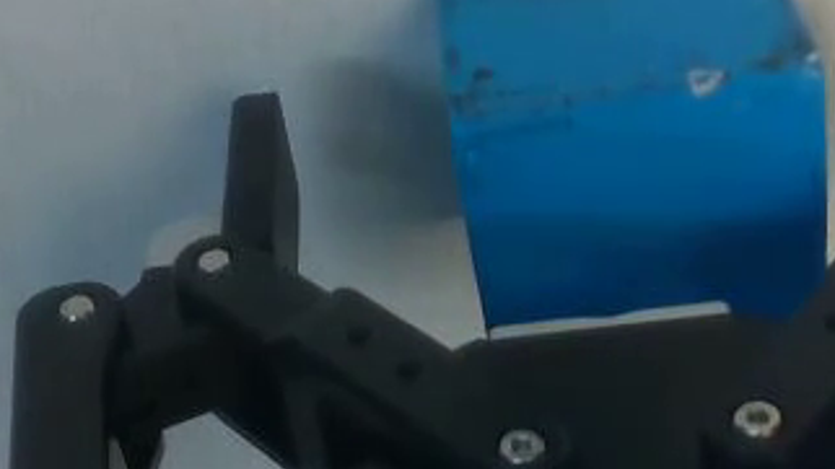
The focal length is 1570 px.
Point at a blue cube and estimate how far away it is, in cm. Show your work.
Position in the image: (636, 73)
Edge pixels: (456, 148), (824, 106)
Size in pixels = √((824 − 456)² + (148 − 106)²) = 370 px
Actual size ≈ 4.8 cm
Distance from the camera = focal length × actual size ÷ size in pixels = 1570 × 4.8 ÷ 370 = 20.4 cm
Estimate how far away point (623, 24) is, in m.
0.223
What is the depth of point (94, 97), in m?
0.263
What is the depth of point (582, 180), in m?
0.215
